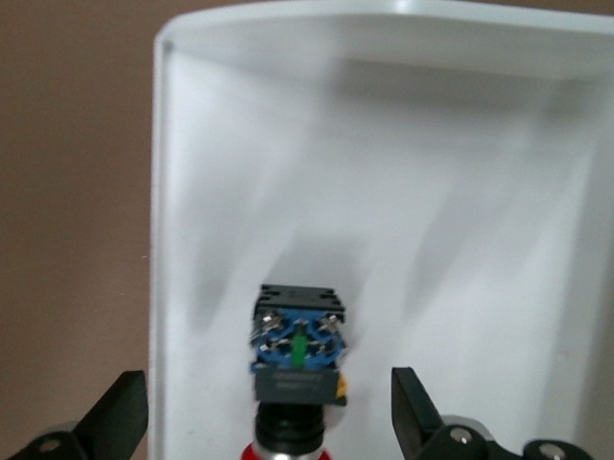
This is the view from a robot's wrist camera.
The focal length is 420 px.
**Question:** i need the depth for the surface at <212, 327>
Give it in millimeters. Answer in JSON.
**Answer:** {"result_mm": 194}

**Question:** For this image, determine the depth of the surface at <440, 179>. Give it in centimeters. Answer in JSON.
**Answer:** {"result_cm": 20.7}

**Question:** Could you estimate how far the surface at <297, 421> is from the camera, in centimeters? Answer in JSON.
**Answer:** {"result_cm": 18.8}

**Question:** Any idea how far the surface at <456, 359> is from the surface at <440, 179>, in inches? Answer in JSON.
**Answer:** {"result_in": 4.0}

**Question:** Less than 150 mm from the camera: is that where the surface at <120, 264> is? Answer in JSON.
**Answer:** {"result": false}

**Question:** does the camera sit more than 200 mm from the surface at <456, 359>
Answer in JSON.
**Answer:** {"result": true}

